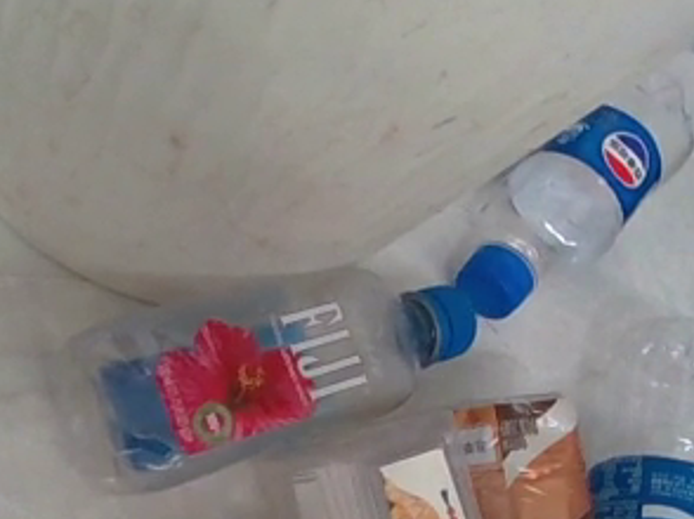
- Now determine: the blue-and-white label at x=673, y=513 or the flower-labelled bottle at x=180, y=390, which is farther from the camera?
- The blue-and-white label is the more distant one.
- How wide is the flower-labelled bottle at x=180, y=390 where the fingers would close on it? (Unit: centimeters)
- 5.1 cm or so.
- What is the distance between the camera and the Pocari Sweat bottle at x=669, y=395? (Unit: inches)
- About 15.4 in.
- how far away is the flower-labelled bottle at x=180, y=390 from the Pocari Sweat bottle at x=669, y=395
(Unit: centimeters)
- Best guess: 22.0 cm.
